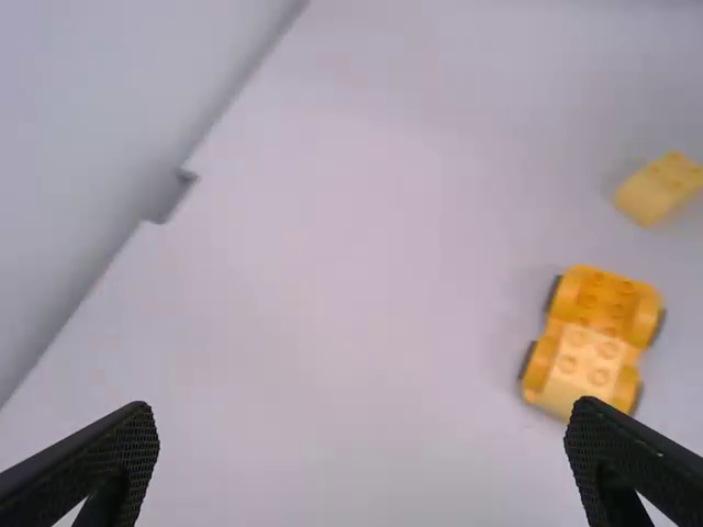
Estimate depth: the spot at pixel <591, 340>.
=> 23.6 cm
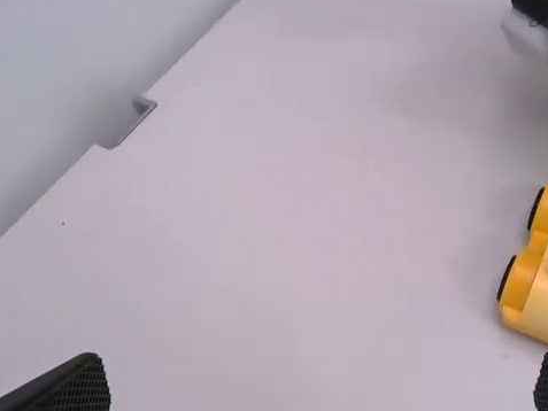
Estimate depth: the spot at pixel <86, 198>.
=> 40.7 cm
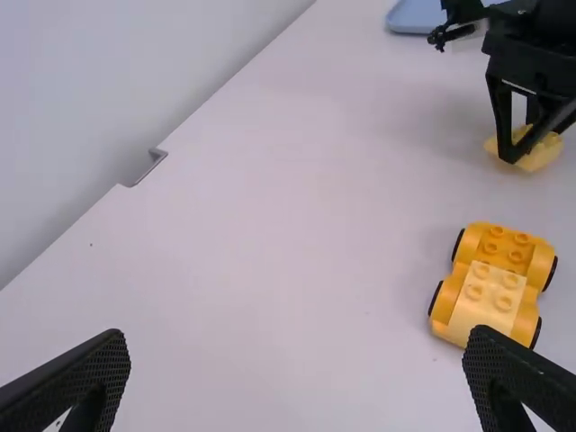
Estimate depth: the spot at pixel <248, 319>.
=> 27.9 cm
